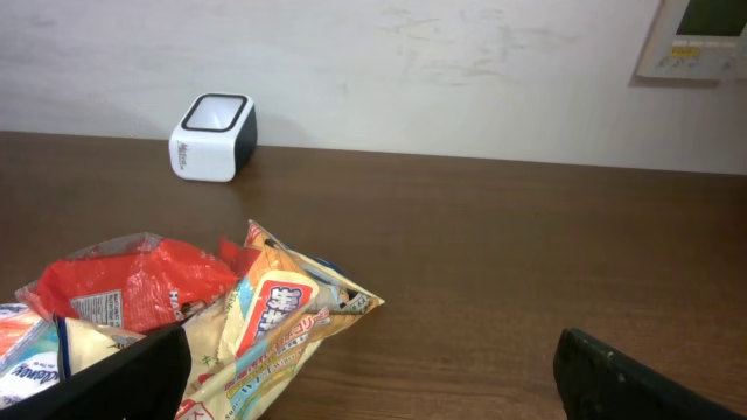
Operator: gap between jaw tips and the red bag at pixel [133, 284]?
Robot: Approximately 23.4 cm.
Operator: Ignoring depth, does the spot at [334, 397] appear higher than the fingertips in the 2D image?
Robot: No.
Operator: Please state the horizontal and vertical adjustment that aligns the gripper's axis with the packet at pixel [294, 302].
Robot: 5.0 cm left / 8.8 cm down.
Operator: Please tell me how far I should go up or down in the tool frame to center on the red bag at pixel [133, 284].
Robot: 8.5 cm down.
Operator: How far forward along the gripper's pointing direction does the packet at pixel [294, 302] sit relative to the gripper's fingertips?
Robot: Approximately 12.8 cm.
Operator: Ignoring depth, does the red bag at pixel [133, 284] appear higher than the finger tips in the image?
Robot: Yes.
